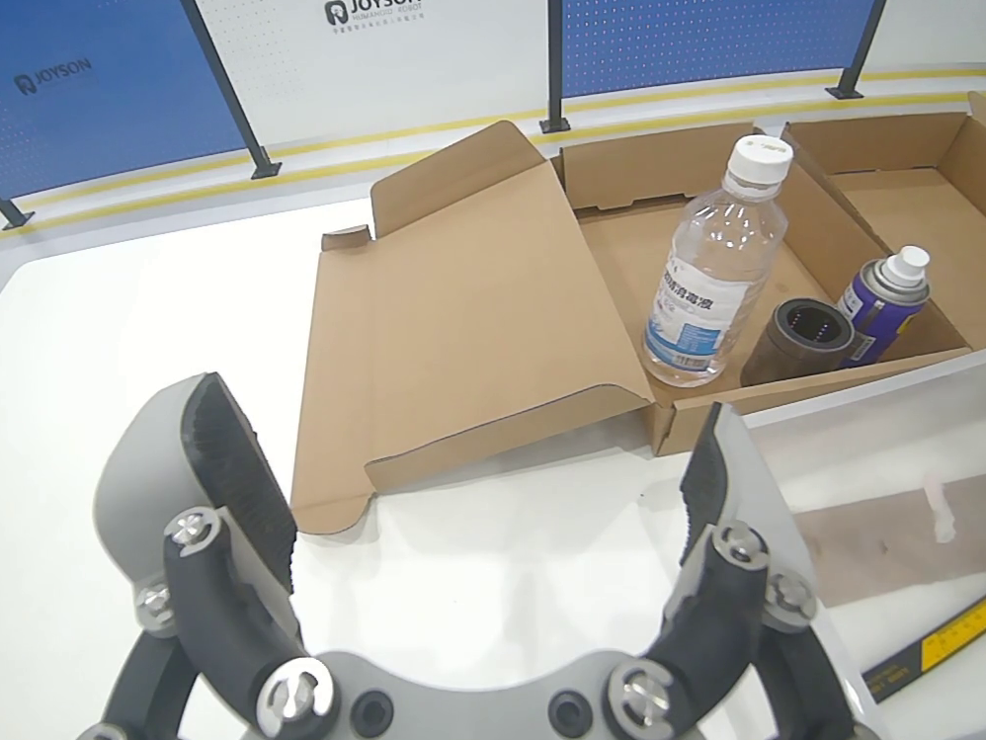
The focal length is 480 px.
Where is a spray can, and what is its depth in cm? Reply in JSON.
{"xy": [886, 292], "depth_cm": 28.8}
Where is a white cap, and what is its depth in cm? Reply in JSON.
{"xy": [759, 162], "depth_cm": 24.1}
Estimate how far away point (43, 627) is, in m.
0.32
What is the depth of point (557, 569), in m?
0.31
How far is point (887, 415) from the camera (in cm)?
31.0
